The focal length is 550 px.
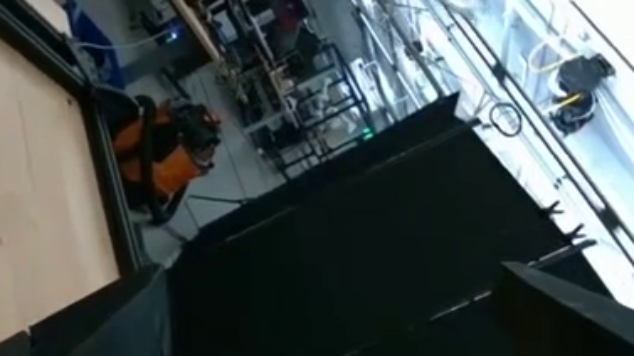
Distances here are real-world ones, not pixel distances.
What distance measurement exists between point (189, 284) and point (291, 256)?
1.826 feet

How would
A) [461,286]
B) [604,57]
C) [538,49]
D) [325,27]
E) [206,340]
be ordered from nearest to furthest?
[461,286], [206,340], [604,57], [538,49], [325,27]

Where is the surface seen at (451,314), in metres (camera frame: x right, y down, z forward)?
(0.504, 0.520, 2.079)

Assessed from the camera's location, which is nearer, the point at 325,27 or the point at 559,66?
the point at 559,66

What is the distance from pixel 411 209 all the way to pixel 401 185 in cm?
16.0

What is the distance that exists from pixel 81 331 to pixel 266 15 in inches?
171.06

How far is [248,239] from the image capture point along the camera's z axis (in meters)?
2.711

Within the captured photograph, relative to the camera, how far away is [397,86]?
4.397 m

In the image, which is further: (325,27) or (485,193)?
(325,27)

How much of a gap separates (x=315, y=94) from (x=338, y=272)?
7.486ft

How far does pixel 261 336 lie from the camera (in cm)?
229.9

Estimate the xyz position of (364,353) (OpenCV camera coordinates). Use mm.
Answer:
(179, 685, 2110)

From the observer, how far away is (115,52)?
117.60 inches

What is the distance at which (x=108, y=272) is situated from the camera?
0.529 m

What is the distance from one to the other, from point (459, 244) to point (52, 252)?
1929 mm

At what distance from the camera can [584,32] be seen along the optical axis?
358.5cm

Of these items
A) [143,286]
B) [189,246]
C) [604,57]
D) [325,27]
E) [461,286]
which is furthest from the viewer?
[325,27]

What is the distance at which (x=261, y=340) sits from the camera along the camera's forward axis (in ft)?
7.525

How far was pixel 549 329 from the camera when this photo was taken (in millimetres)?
89

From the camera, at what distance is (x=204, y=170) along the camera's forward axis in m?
2.799

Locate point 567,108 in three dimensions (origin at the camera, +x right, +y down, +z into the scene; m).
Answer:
(1.675, -0.467, 3.775)

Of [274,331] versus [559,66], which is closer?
[274,331]

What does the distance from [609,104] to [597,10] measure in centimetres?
60.3
